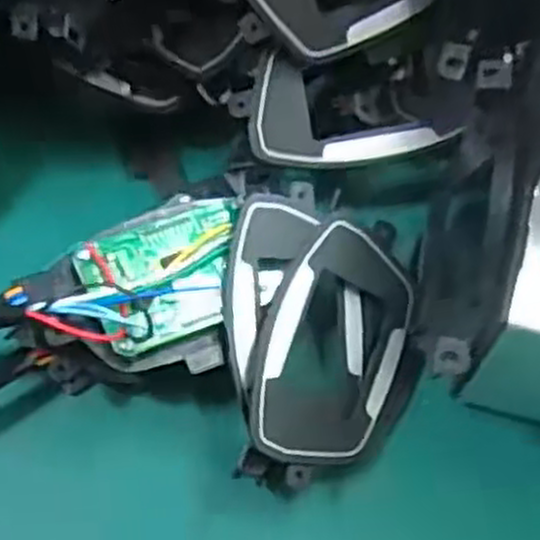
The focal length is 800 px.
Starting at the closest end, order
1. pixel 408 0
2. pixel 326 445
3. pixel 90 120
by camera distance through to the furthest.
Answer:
pixel 326 445 → pixel 408 0 → pixel 90 120

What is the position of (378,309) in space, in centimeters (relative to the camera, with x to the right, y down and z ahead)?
(4.5, 1.7, 33.8)

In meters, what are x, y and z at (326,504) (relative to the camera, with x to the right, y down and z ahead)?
(0.023, 0.093, 0.309)

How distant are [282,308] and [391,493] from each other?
0.09m

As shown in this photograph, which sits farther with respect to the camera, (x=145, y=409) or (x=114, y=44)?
(x=114, y=44)

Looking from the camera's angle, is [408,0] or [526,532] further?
[408,0]

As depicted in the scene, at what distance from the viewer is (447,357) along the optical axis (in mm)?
282

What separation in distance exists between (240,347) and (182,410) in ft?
0.14

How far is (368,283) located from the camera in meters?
0.34

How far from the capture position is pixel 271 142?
354 millimetres

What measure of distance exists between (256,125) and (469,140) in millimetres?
89

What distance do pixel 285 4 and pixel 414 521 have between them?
0.22 meters

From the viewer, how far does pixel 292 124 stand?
356 mm

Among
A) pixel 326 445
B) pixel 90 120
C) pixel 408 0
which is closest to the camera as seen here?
pixel 326 445

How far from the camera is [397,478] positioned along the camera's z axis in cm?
31.7

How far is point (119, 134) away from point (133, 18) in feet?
0.17

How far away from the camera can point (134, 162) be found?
38.6cm

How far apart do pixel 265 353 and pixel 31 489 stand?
11.3 centimetres

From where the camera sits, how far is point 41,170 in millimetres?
393

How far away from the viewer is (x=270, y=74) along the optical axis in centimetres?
35.8

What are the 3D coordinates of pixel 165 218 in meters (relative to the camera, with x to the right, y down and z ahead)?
(-0.043, -0.020, 0.334)

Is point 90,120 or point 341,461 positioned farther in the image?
point 90,120

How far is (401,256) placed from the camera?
0.36m
